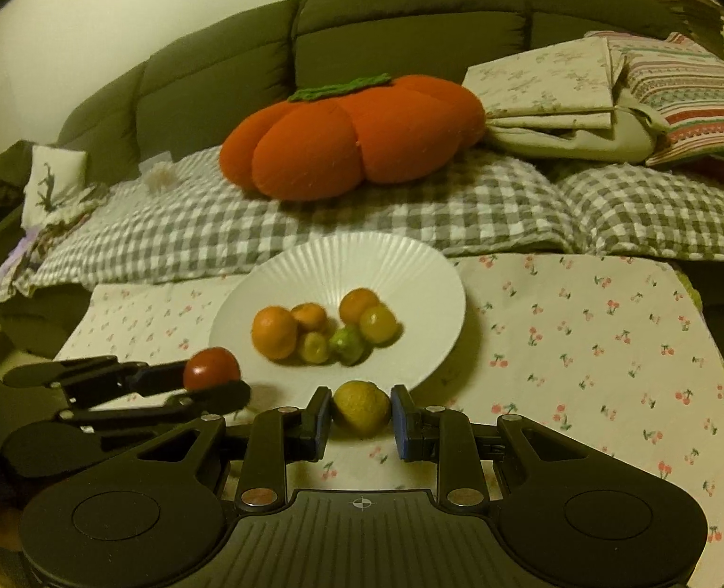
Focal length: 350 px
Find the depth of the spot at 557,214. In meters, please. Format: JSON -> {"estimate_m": 0.333}
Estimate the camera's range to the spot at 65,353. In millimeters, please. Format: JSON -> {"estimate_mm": 370}
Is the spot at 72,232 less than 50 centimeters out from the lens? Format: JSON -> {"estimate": false}
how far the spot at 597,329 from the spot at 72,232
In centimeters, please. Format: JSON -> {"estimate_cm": 106.2}
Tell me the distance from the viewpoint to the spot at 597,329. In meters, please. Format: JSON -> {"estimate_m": 0.248}
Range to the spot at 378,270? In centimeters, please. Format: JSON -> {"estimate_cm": 32.9}
